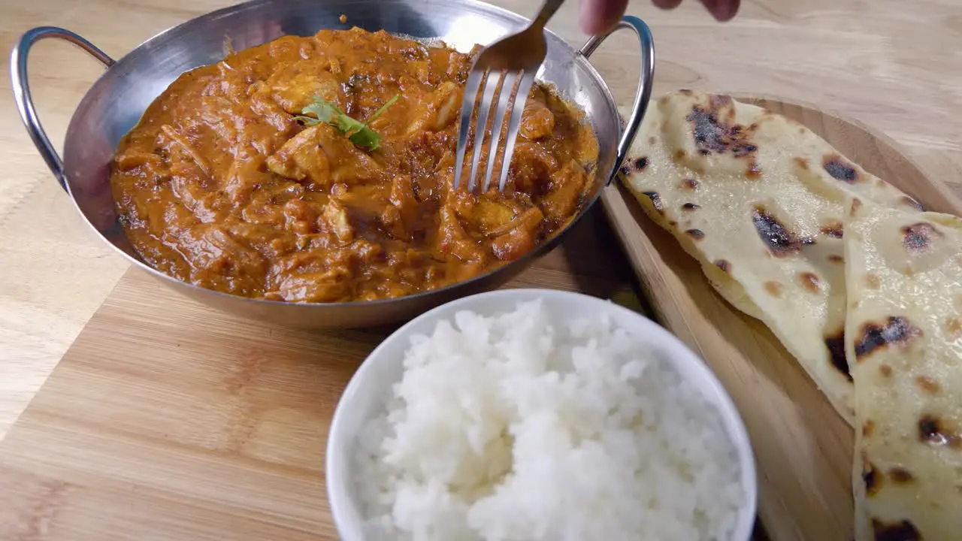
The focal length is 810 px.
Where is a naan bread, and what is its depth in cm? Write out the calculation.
Position in the image: (760, 218)
Edge pixels: (670, 93), (852, 423)
Size in pixels = √((852 − 670)² + (423 − 93)²) = 377 px
Real size ≈ 14.2 cm
Distance from the camera = focal length × real size / size in pixels = 810 × 14.2 / 377 = 30.5 cm
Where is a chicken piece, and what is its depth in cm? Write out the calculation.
Position in the image: (323, 159)
Edge pixels: (268, 157), (380, 165)
Size in pixels = √((380 − 268)² + (165 − 157)²) = 112 px
Real size ≈ 4.1 cm
Distance from the camera = focal length × real size / size in pixels = 810 × 4.1 / 112 = 29.7 cm
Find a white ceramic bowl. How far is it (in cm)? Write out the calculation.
Position in the image: (490, 304)
Edge pixels: (340, 403), (712, 373)
Size in pixels = √((712 − 340)² + (403 − 373)²) = 373 px
Real size ≈ 10.2 cm
Distance from the camera = focal length × real size / size in pixels = 810 × 10.2 / 373 = 22.2 cm
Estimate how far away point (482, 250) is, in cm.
28.2
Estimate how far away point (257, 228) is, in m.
0.28
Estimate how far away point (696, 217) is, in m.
0.30
